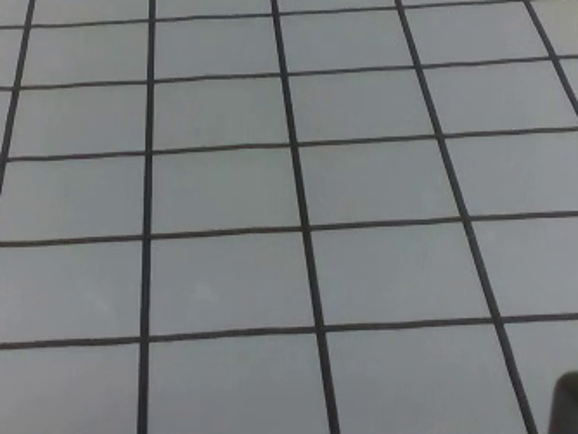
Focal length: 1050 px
The camera is separated from the surface at (x=369, y=47) by forty-two centimetres.
The camera's distance to the surface at (x=137, y=282) comes out to thirty-two centimetres.
From the viewpoint of this photo, the surface at (x=246, y=291) is thirty-two centimetres away.
Comparing the surface at (x=500, y=16) and the surface at (x=544, y=391), the more distant object is the surface at (x=500, y=16).
Comparing the surface at (x=260, y=2) with the surface at (x=94, y=398), the nearer to the camera is the surface at (x=94, y=398).
